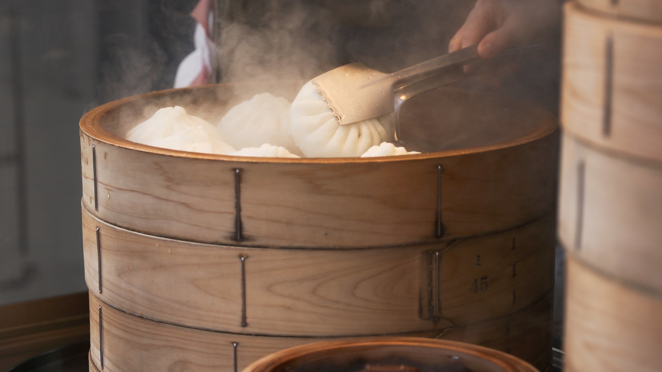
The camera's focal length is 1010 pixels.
Depth comparison of the bamboo steamer basket at (325, 191) and the steamed bun at (178, 132): the farther is the steamed bun.
The distance from the camera to the steamer basket rim at (112, 139) is 95 centimeters.
The estimated depth of the lower steamer basket at (318, 283) from the camera is 89 centimeters.
From the viewpoint of this photo, point (482, 278) is 93 centimeters away.
Point (490, 225) lies at roughly 93 centimeters from the camera.
Measured in 3D, the distance from the bamboo steamer basket at (325, 191) to the steamer basket rim at (112, 139) is 22 centimeters.
The scene depth at point (122, 238) is 95 centimeters.
